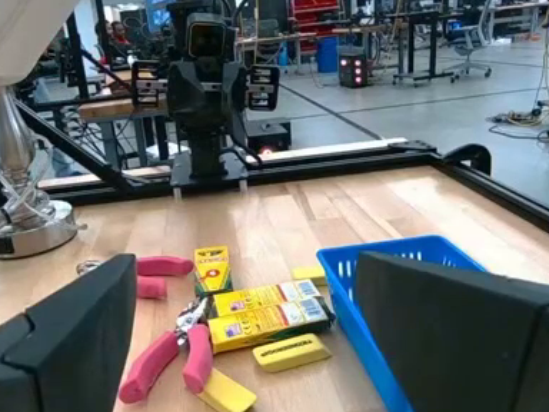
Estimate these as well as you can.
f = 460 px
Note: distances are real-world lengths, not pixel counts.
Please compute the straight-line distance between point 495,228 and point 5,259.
61.1 centimetres

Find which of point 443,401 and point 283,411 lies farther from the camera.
point 283,411

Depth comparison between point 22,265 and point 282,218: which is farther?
point 282,218

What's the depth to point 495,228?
58.3 centimetres

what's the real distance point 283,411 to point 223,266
20.0 centimetres

